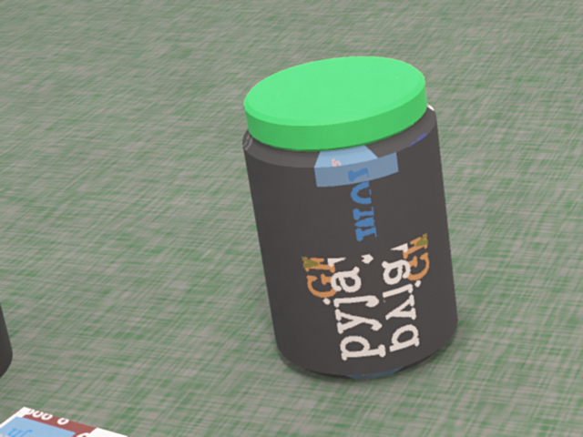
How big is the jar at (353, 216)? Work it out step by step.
Real size: about 15.1 cm
Opposite edges: (327, 59), (380, 376)
Size in the image = sqrt((380 - 327)^2 + (376 - 59)^2) = 321 px
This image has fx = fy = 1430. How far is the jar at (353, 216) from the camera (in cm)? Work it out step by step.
Depth = focal length * real size / size in the image = 1430 * 15.1 / 321 = 67.3 cm
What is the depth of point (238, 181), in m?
0.90
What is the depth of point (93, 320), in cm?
75.7
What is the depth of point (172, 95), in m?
1.06
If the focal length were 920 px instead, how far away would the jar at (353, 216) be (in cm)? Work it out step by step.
Depth = focal length * real size / size in the image = 920 * 15.1 / 321 = 43.3 cm
